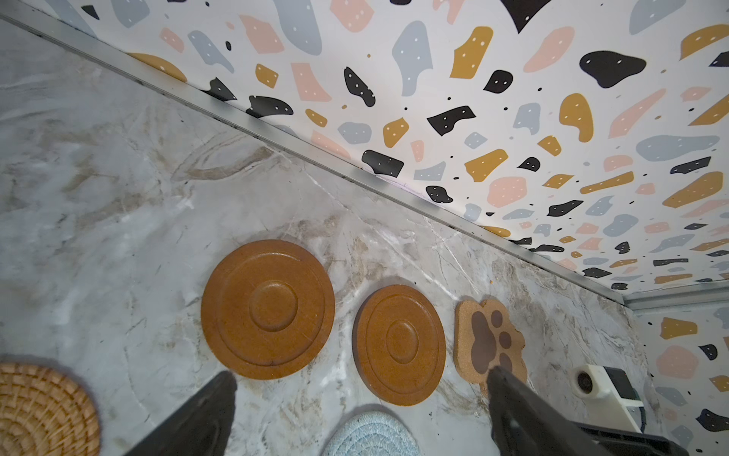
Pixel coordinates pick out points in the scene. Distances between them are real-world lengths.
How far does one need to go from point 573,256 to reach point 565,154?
270mm

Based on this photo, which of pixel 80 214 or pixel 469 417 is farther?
pixel 469 417

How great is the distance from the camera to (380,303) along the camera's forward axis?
266 millimetres

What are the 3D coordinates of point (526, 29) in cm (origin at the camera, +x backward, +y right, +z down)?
(-19.9, 12.9, -15.4)

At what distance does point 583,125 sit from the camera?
26.0 centimetres

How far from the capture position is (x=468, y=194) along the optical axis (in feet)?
1.22

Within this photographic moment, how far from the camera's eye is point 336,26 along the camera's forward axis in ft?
0.70

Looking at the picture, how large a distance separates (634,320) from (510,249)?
352 millimetres

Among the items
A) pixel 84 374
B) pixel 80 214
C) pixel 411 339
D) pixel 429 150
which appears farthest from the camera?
pixel 429 150

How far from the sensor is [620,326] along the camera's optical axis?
0.50 m

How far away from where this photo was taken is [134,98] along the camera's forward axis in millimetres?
231

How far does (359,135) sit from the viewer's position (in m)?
0.31

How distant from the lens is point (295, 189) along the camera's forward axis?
0.900 feet

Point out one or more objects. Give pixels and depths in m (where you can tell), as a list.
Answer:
- pale blue coaster (370,434): 0.226 m
- wooden discs (268,308): 0.219 m
- rattan coaster (43,410)
- paw coaster (489,341): 0.321 m

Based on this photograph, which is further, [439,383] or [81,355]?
[439,383]

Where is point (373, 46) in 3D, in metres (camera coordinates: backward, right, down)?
(-0.224, 0.012, -0.159)

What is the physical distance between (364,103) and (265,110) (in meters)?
0.12

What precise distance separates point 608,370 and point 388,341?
0.25m
